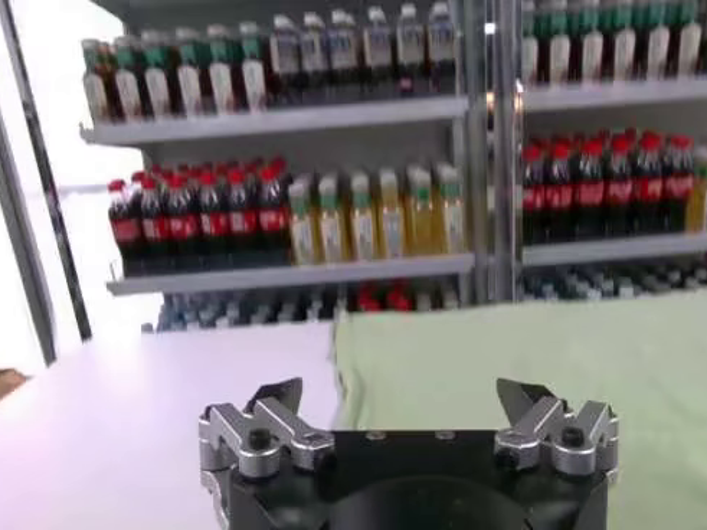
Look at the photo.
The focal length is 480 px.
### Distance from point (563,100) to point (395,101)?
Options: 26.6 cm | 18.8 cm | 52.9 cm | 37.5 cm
37.5 cm

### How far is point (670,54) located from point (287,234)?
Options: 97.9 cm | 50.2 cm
97.9 cm

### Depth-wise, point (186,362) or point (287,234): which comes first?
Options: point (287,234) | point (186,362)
point (186,362)

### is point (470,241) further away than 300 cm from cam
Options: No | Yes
No

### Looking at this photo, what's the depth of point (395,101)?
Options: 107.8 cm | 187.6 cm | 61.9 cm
107.8 cm

